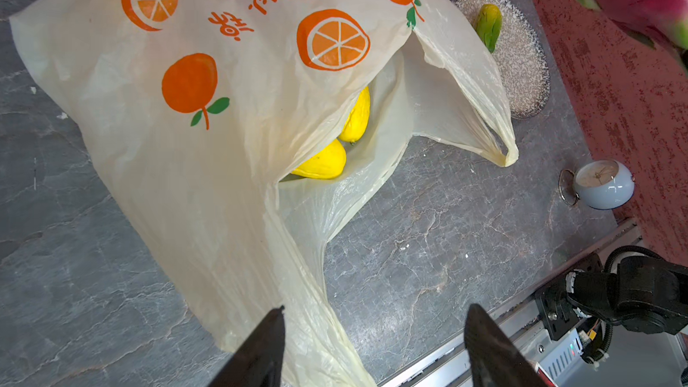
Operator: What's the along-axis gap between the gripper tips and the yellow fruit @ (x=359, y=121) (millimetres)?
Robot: 260 mm
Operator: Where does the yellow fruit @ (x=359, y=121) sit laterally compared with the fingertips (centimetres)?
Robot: Left 1.8 cm
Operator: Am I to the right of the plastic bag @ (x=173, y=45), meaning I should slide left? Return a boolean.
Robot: True
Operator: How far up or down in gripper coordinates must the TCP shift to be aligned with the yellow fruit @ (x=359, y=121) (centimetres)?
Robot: Down 3.2 cm
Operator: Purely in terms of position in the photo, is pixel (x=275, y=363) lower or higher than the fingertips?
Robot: Lower
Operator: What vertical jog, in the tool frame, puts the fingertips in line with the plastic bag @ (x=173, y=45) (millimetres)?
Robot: Up 61 mm
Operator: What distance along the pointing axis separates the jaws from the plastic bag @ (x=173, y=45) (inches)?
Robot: 6.1 in
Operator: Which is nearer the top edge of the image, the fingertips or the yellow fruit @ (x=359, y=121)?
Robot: The yellow fruit @ (x=359, y=121)
